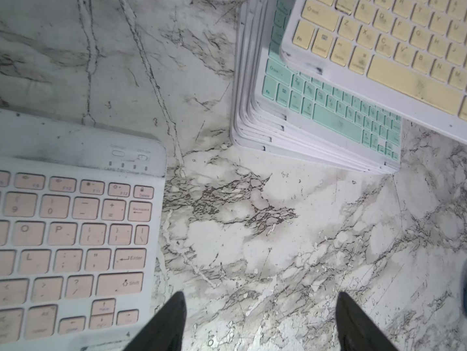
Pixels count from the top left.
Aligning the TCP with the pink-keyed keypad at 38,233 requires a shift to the left.
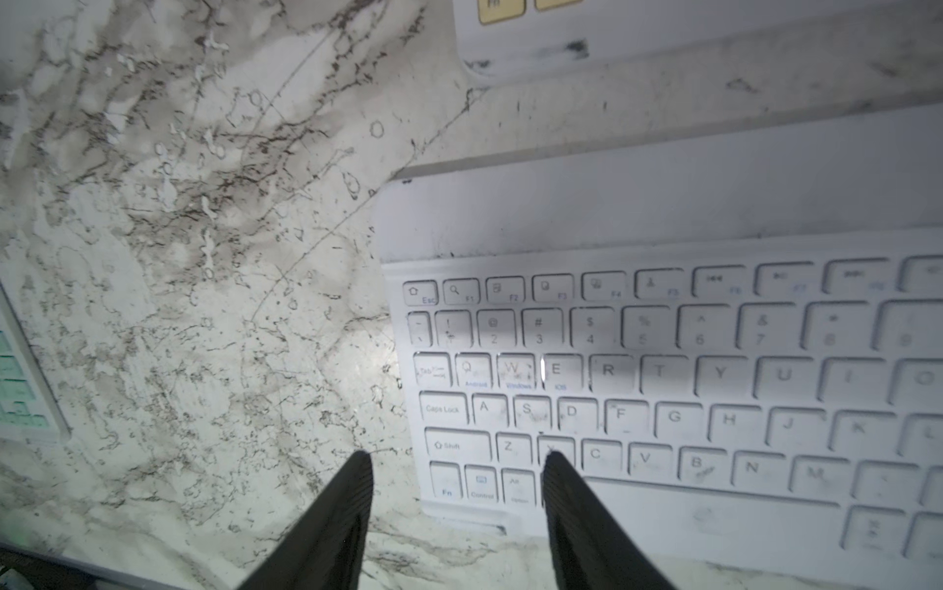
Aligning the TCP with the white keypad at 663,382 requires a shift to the right.
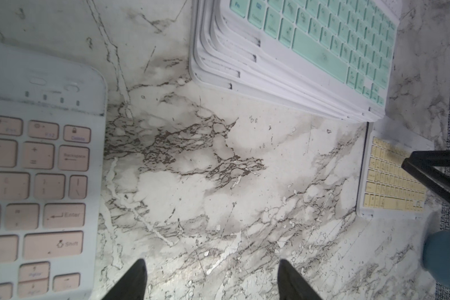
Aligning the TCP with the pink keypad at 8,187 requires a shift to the left.
